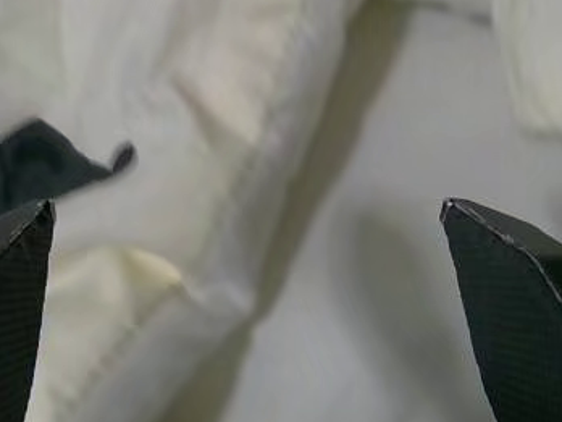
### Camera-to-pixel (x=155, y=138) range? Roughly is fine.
About 191 millimetres.

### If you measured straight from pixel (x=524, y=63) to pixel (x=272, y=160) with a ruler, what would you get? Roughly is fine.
About 68 millimetres.

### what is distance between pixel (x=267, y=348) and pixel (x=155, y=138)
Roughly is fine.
About 74 millimetres.

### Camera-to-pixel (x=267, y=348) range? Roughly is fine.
About 209 millimetres.

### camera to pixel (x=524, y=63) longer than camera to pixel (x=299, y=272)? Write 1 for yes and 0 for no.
0

